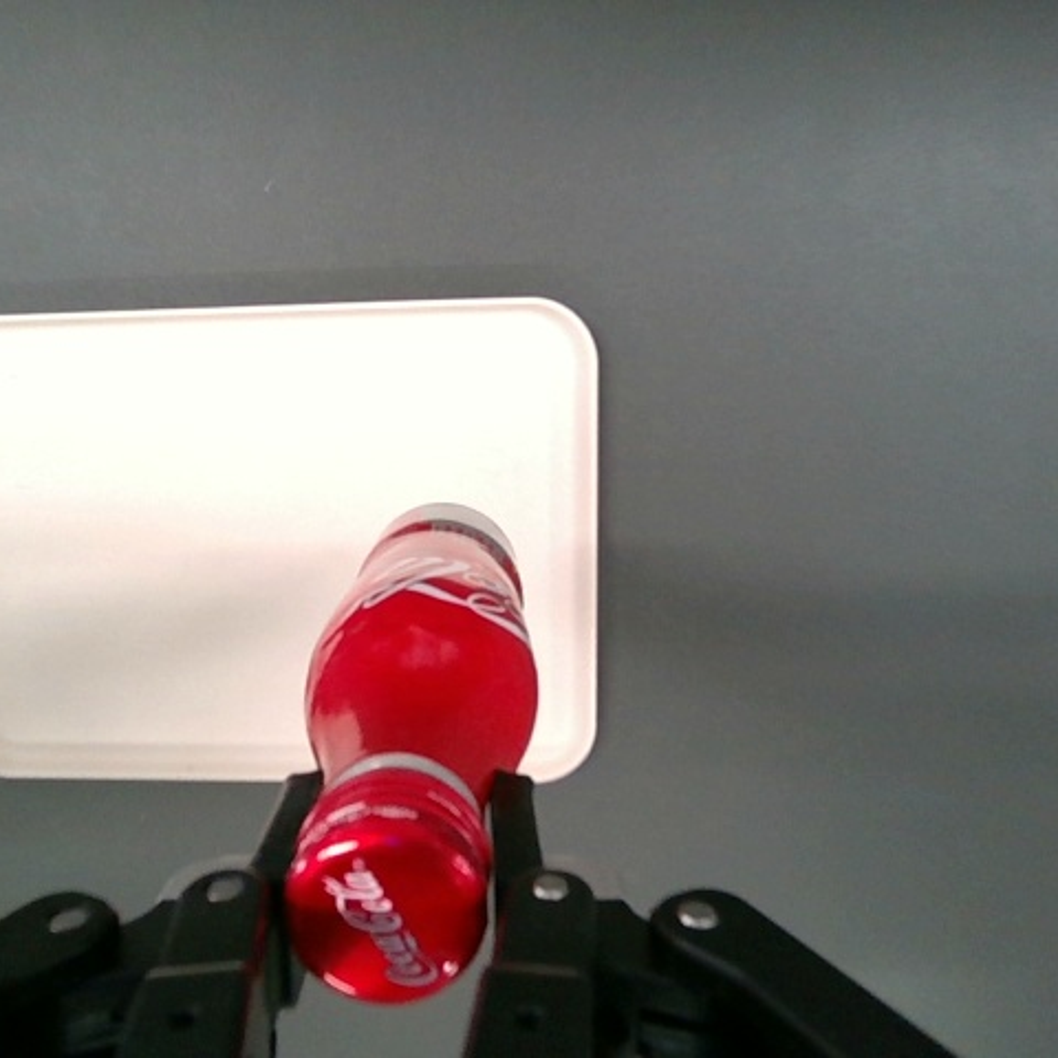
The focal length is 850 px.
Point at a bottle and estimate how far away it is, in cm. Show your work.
Location: (424, 682)
Opposite edges: (311, 742), (517, 764)
Span in pixels = √((517 - 311)² + (764 - 742)²) = 207 px
Physical span ≈ 4.2 cm
Distance from the camera = focal length × physical span / span in pixels = 850 × 4.2 / 207 = 17.2 cm
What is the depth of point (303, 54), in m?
0.429
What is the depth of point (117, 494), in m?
0.476
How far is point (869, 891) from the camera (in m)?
0.495
